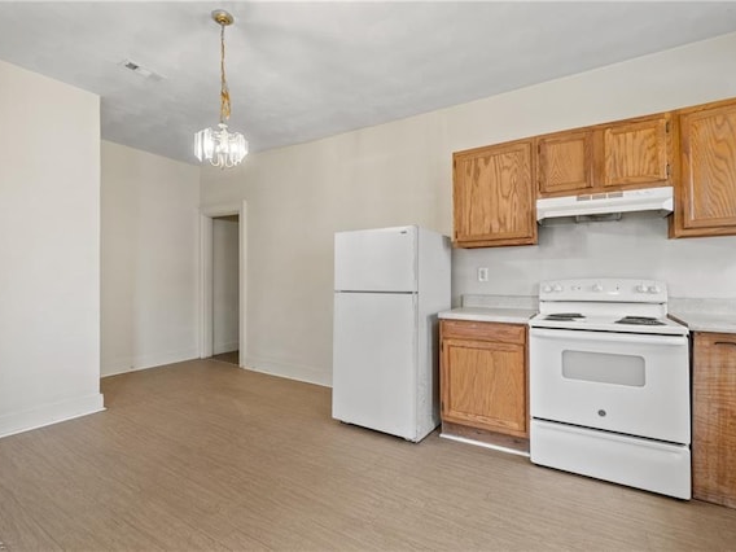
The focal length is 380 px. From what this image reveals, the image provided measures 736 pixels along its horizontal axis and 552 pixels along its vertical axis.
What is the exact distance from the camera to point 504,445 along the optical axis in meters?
2.61

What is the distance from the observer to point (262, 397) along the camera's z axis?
12.4 ft

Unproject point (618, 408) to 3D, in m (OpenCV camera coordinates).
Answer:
(1.44, 0.76, 2.14)

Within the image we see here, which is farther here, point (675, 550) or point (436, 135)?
point (436, 135)

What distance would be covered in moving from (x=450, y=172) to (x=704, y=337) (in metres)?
2.17

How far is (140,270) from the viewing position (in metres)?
4.81

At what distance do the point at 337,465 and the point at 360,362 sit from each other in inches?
30.8

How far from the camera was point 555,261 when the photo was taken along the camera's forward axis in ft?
9.51

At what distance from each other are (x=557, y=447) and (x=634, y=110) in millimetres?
2370

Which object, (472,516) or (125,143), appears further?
(125,143)

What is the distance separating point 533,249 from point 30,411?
4.12 metres

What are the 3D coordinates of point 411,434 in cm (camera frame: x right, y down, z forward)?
(31, 113, 270)

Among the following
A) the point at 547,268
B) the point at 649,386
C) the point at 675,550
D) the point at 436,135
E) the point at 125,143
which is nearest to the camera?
the point at 675,550

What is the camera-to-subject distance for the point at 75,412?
3.20 m

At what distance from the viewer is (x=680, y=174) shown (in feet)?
7.39

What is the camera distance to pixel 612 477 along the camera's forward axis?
7.00ft

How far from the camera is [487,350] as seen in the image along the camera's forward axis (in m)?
2.62

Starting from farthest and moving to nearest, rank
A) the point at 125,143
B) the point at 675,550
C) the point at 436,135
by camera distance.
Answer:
the point at 125,143
the point at 436,135
the point at 675,550

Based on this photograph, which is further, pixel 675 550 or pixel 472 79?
pixel 472 79

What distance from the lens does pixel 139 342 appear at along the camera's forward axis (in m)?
4.78

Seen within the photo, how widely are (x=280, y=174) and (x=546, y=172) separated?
10.2 feet

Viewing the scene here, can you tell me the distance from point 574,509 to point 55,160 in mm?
4360

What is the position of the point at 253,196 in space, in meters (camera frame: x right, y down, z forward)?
(-1.48, -1.03, 4.92)
